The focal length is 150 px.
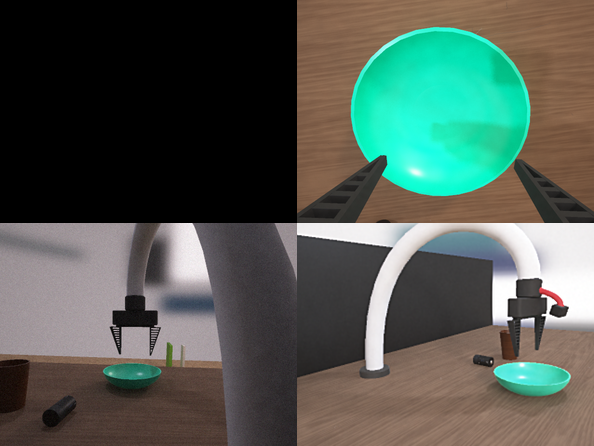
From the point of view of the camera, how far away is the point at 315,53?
0.172 metres

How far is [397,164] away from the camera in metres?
0.184

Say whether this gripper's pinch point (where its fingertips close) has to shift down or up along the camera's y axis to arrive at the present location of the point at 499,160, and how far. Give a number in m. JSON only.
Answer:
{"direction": "down", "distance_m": 0.021}

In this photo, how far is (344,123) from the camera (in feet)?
0.649

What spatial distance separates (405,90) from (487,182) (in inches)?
5.56

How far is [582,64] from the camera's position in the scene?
177mm

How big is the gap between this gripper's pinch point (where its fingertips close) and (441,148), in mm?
99

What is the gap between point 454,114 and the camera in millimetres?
191

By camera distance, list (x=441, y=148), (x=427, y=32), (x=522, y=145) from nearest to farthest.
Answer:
(x=427, y=32), (x=522, y=145), (x=441, y=148)

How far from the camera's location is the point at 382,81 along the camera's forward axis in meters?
0.160

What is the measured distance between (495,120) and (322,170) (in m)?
0.251

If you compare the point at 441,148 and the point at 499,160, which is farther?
the point at 441,148

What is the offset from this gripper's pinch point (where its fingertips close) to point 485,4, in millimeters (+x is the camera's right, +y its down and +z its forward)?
(38, -147, 53)

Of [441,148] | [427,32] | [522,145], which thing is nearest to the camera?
[427,32]

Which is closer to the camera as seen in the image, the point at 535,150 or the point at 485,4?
the point at 485,4

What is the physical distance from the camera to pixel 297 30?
16.6 centimetres

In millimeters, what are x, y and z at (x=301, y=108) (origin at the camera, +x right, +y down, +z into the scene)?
(-183, -3, 192)

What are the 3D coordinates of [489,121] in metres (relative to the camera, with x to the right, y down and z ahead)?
(0.054, 0.012, 0.187)

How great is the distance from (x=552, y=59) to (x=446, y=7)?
0.435 ft

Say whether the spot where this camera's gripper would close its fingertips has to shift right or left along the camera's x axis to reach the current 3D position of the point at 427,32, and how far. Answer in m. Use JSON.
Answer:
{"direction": "left", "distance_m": 0.018}

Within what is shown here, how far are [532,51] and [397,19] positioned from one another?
154 mm

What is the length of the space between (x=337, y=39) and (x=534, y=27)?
217 millimetres

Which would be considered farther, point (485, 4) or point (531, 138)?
point (531, 138)

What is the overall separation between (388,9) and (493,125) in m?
0.173

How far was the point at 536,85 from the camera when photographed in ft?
0.605

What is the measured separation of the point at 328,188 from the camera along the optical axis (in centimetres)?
22.9

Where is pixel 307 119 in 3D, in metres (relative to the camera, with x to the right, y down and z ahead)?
(-0.178, 0.010, 0.196)
